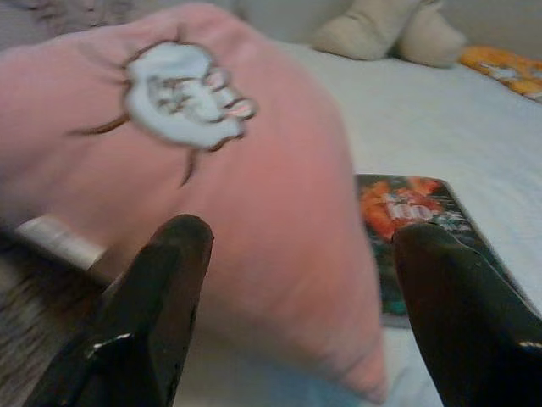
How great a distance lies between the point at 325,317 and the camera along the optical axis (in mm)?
183

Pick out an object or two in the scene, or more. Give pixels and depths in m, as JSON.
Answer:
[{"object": "cushion", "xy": [254, 170], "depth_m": 0.180}]

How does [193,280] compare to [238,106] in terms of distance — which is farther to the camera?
[238,106]

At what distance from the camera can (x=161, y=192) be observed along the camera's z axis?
15.6cm

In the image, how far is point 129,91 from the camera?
0.554 feet

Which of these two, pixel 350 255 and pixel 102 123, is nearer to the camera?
pixel 102 123

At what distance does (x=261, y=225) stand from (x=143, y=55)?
11.4 centimetres

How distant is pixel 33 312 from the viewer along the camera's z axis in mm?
191

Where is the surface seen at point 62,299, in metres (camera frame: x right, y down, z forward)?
(-0.129, 0.057, 0.209)

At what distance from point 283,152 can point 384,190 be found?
10.58 inches

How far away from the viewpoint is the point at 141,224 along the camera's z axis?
6.00 inches

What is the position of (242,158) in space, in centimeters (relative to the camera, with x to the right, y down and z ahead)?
(-1.6, -2.4, 18.0)

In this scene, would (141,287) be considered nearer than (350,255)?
Yes

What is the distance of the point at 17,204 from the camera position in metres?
0.14

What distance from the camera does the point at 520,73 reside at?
118.5 cm

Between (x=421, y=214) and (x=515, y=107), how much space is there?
762mm

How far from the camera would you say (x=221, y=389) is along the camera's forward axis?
0.24 metres
